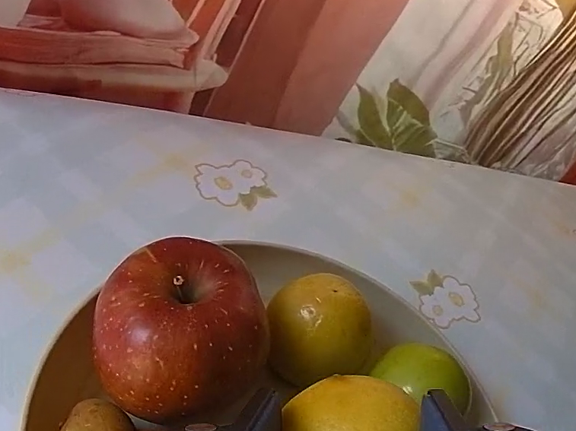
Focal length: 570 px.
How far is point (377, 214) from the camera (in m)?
0.346
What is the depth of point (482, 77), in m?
0.501
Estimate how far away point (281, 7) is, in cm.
39.3
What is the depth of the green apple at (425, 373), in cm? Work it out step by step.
Actual span ≈ 4.0 cm
Endpoints: (387, 351), (470, 398)
Span in pixels = √((470 - 387)² + (398 - 351)²) = 95 px
Depth = focal length × actual span / span in pixels = 570 × 4.0 / 95 = 24.0 cm
